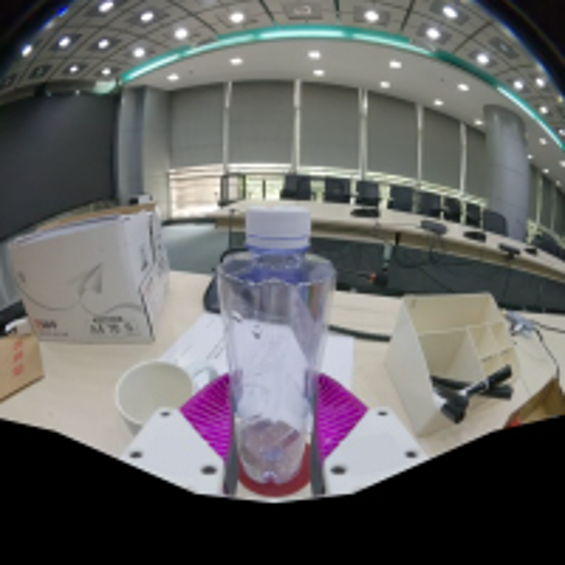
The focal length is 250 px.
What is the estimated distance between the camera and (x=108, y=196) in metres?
3.285

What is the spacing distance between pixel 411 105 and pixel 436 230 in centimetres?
441.7

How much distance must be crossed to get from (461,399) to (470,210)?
5.953 m

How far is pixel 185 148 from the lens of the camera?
168.91 inches

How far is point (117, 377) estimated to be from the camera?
0.296 m

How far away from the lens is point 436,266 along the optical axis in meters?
1.549

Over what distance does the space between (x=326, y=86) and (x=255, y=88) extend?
1.415m

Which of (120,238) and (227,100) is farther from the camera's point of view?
(227,100)

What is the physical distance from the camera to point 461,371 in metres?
0.276

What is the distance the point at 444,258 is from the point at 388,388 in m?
1.604

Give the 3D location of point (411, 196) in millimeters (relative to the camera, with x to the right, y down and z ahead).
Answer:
(2498, -1650, 4098)

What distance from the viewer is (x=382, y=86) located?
318.9 centimetres

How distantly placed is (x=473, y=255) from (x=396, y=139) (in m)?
3.981

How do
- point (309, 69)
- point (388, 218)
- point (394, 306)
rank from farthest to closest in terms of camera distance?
point (309, 69) > point (388, 218) > point (394, 306)

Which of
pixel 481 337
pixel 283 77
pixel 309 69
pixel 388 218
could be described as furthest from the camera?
pixel 283 77

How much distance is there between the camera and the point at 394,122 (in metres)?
3.861

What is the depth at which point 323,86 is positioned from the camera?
367.4cm

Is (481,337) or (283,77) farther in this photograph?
(283,77)

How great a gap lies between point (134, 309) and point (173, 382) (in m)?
0.192

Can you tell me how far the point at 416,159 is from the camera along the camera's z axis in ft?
13.553

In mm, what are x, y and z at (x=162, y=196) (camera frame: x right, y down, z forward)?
(-2427, -1745, 4368)

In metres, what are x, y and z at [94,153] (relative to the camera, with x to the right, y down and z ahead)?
(-3.039, -2.083, 2.665)

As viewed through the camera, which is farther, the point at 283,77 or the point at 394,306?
the point at 283,77
